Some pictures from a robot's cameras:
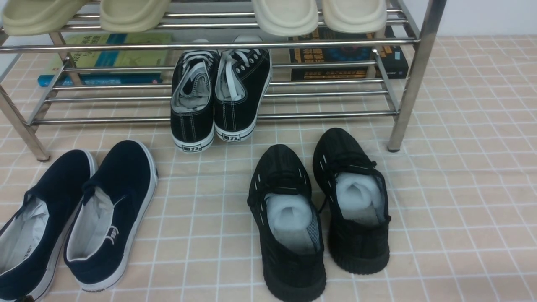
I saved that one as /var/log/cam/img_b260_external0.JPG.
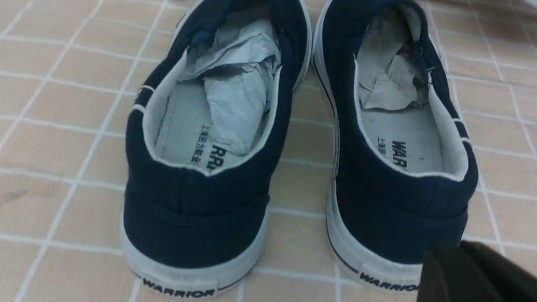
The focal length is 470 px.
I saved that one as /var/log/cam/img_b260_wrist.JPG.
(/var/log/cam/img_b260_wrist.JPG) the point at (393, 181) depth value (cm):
19
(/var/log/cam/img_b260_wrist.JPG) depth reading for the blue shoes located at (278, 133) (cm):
21
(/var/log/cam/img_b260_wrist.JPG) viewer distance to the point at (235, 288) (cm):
22
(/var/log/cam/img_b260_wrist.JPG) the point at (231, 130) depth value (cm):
26
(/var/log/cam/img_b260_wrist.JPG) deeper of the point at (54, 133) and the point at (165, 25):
point at (165, 25)
